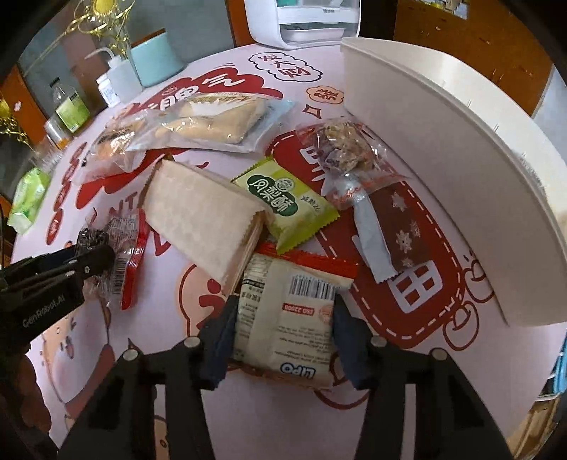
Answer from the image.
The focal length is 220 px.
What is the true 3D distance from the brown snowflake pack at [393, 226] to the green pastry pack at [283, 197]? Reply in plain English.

My estimate is 7.8 centimeters.

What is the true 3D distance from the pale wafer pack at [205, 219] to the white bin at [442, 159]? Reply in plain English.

My estimate is 17.8 centimeters.

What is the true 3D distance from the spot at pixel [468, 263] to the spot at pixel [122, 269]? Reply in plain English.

My estimate is 28.2 centimeters.

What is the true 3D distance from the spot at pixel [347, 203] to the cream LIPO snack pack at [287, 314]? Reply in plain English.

My estimate is 8.4 centimeters.

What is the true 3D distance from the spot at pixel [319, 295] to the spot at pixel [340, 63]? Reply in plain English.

My estimate is 41.9 centimeters.

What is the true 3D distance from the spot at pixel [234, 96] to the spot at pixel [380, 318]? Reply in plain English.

My estimate is 25.5 centimeters.

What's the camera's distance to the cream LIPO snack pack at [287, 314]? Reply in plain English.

Around 11.0 centimeters.

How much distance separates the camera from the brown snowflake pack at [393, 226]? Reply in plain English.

Depth: 13.4 centimeters.

